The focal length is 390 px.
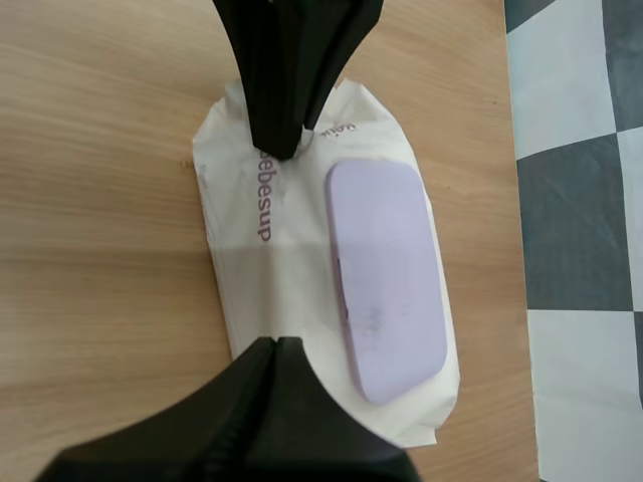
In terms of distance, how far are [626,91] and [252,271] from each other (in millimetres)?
352

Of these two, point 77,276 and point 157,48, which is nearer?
point 77,276

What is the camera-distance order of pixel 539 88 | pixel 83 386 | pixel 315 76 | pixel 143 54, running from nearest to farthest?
pixel 315 76 → pixel 83 386 → pixel 143 54 → pixel 539 88

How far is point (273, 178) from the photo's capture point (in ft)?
0.583

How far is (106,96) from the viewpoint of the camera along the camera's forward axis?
0.638ft

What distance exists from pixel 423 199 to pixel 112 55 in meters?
0.176

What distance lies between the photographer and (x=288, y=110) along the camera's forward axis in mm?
161

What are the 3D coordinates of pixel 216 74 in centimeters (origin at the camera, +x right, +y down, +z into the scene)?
(-6.3, -10.0, 22.7)

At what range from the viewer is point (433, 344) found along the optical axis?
19.8 centimetres

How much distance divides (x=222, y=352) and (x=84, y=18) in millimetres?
185

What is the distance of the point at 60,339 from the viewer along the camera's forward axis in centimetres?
17.5

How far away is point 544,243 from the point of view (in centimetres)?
37.0

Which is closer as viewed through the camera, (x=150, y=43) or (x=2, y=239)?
(x=2, y=239)

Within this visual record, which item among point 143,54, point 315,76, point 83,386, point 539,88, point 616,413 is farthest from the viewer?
point 539,88

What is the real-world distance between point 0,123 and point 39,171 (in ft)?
0.081

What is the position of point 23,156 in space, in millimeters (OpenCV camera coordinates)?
(-136, -40, 174)

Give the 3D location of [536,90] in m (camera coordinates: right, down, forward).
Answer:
(0.214, -0.156, 0.389)

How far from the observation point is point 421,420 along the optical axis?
200 millimetres

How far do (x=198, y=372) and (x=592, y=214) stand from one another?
0.346m

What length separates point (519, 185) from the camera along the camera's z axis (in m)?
0.392

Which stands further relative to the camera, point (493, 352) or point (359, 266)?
point (493, 352)

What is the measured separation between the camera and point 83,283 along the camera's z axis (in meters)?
0.182

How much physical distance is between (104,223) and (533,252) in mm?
363
